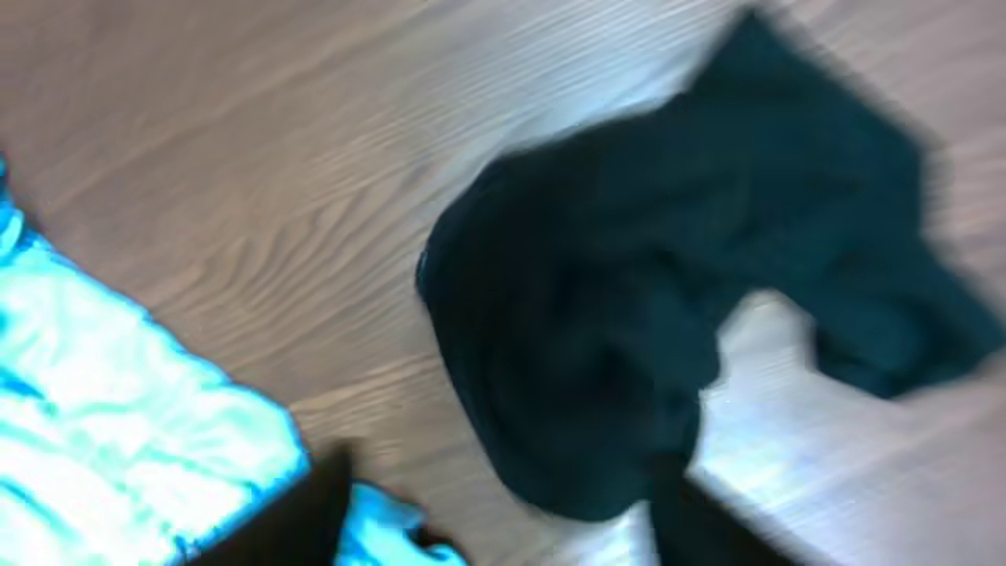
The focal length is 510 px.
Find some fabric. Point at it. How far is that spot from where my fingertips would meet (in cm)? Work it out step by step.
Where the fingertips would meet: at (499, 465), depth ≈ 9.5 cm
Fabric: at (728, 195), depth ≈ 30.6 cm
Ahead = object depth - fingertip depth = 30.6 - 9.5 = 21.1 cm
Right of the fingertips ≈ 13.5 cm
Down from the fingertips ≈ -8.7 cm
Straight-line distance = √(ahead² + right² + down²) = √(21.1² + 13.5² + (-8.7)²) = 26.5 cm
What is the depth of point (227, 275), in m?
0.37
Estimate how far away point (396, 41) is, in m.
0.34
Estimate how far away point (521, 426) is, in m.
0.33
